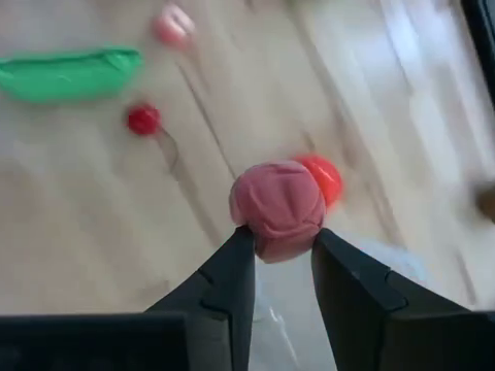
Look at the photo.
Can you tell whether the red ball at pixel (142, 112) is broader than 0.5 in? -> Yep.
